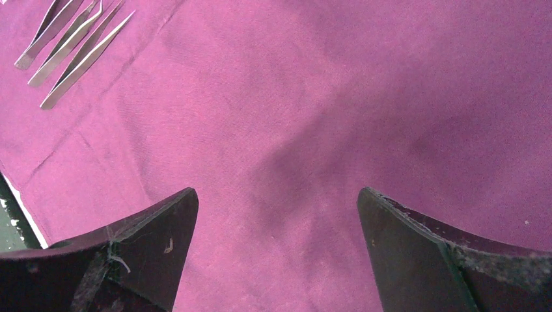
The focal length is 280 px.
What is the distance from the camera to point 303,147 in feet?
0.649

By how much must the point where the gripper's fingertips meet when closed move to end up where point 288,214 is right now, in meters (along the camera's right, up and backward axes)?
(0.007, -0.021, -0.052)

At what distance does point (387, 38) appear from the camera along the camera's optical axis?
18.1 centimetres

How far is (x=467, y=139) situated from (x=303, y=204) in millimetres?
110

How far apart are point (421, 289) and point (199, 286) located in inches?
7.37

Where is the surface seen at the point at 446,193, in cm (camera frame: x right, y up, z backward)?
(10.3, -2.1, -17.1)

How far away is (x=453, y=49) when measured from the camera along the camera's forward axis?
170mm

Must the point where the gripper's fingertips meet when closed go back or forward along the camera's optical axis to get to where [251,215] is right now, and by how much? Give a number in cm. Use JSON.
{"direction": "forward", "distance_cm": 6.1}

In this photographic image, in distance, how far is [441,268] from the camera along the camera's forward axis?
73 millimetres

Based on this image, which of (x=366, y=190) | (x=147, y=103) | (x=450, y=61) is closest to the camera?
(x=366, y=190)

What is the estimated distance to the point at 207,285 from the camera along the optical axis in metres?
0.222

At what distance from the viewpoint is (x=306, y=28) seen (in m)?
0.196

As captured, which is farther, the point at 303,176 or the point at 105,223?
the point at 105,223

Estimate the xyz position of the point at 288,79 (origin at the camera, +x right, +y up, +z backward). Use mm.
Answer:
(7, 57, -200)

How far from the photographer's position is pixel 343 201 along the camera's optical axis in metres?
0.190

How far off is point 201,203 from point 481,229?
191 mm

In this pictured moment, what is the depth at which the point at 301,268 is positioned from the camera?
19.9cm

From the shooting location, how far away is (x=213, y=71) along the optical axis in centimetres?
21.8

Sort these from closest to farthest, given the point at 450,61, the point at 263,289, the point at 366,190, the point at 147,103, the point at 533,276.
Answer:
the point at 533,276 < the point at 366,190 < the point at 450,61 < the point at 263,289 < the point at 147,103

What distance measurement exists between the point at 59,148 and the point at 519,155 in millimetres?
366

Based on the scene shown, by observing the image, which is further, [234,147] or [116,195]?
[116,195]

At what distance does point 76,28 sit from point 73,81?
48mm

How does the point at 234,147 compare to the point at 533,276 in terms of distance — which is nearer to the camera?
the point at 533,276

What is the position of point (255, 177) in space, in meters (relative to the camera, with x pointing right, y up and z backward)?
(-0.017, -0.013, -0.209)

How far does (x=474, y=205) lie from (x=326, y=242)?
94mm

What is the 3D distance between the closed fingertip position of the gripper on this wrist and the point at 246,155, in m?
0.069

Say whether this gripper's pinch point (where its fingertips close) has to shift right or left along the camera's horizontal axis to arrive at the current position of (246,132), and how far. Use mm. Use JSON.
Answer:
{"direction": "left", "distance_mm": 23}
